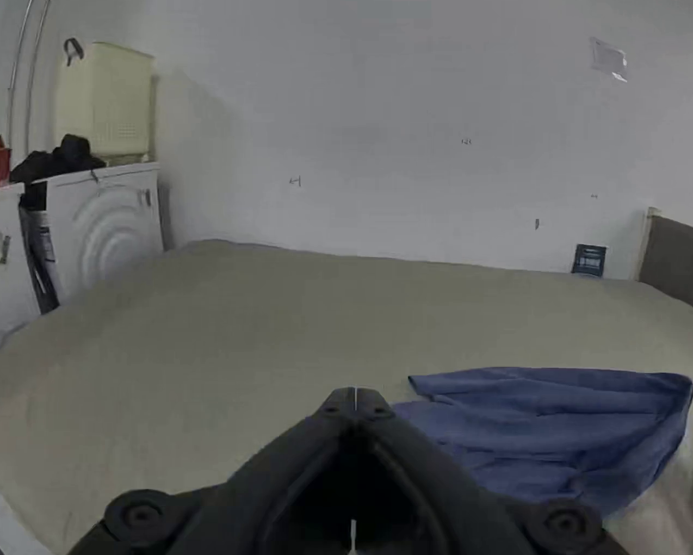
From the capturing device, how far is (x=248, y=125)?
42.87 inches

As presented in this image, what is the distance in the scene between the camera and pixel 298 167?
112.5 cm

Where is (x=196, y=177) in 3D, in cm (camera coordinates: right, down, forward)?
(-65.4, -42.7, 119.0)

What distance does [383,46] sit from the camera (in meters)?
0.92

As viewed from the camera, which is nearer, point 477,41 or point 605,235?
point 477,41

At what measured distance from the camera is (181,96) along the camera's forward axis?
1.07 meters

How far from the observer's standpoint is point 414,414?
0.40m

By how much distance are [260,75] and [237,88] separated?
10.9 centimetres

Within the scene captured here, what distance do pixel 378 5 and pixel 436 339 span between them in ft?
3.86

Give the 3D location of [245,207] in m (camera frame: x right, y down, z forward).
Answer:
(-0.418, -0.287, 1.208)

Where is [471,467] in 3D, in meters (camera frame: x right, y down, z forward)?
(0.150, 0.234, 0.312)

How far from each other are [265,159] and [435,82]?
713 millimetres

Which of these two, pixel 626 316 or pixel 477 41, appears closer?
pixel 626 316

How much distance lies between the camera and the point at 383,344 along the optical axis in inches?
22.99

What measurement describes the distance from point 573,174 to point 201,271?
1.42m

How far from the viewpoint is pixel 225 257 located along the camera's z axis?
1051 mm

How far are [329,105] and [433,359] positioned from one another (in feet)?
3.12

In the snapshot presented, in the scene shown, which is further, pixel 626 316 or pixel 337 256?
pixel 337 256

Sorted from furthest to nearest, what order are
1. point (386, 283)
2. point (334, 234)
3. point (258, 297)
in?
point (334, 234) > point (386, 283) > point (258, 297)

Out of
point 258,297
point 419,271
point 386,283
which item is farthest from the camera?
point 419,271

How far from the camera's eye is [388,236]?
3.835ft

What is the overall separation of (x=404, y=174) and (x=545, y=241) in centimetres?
64.6

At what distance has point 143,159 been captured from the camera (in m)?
1.09
